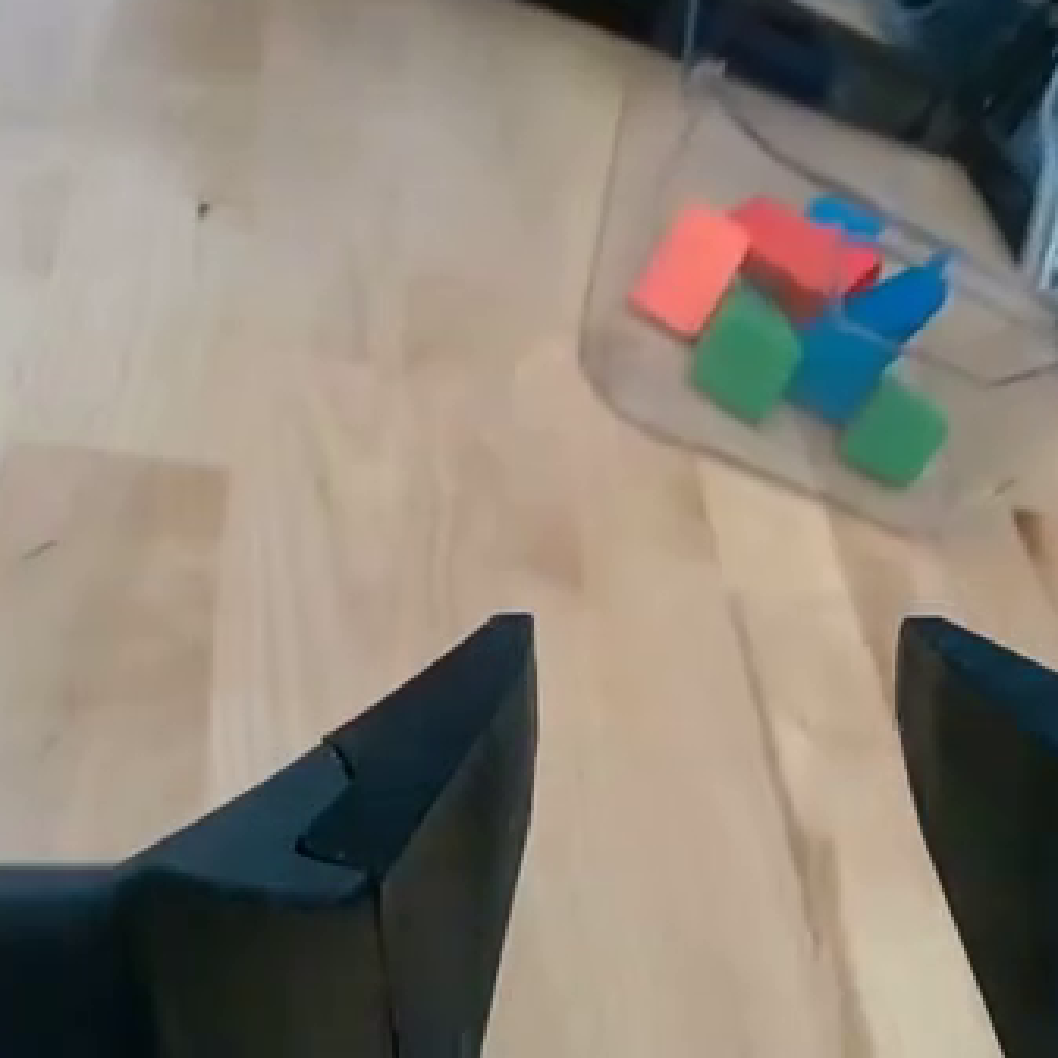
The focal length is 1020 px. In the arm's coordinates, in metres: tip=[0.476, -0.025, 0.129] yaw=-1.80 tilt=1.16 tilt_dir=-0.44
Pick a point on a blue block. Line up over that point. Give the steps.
Blue block: pixel (827, 365)
Where the gripper would land: (389, 1024)
Error right in the picture ≈ 0.102 m
Error up in the picture ≈ 0.204 m
Picture right, in the arm's axes = (cos(yaw), sin(yaw)) = (cos(-1.80), sin(-1.80)) = (-0.227, -0.974)
Picture up, in the arm's axes = (-sin(yaw), cos(yaw)) = (0.974, -0.227)
Move = error right × picture right + error up × picture up = 0.102 × (-0.227, -0.974) + 0.204 × (0.974, -0.227) = (0.176, -0.146) m
Target = tip + move = (0.476, -0.025) + (0.176, -0.146) = (0.652, -0.171) m
Distance to move = √(0.176² + (-0.146)²) = 0.229 m
Lined up before the move (within 0.02 m)? 0.229 ≥ 0.02, so no
